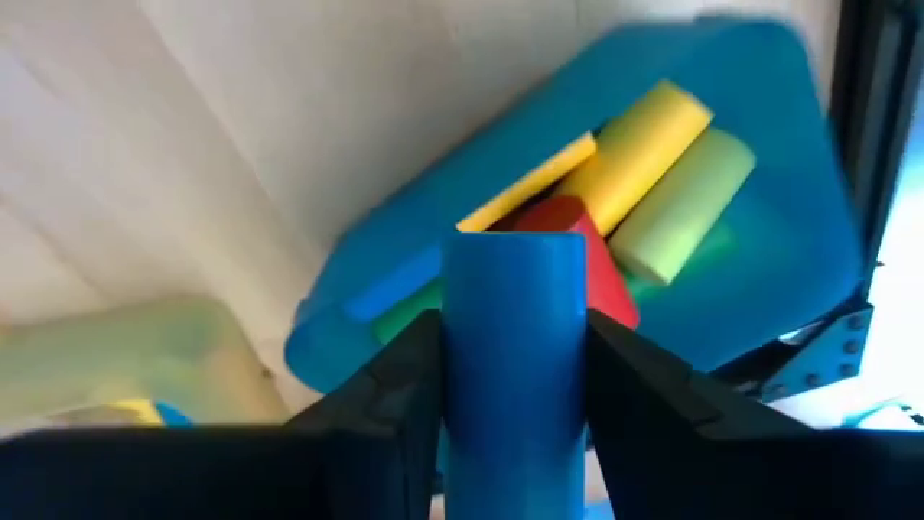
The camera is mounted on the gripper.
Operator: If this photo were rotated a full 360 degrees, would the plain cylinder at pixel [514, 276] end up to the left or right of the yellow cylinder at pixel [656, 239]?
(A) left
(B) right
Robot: A
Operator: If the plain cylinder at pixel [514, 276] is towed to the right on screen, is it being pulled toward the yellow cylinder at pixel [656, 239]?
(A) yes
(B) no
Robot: A
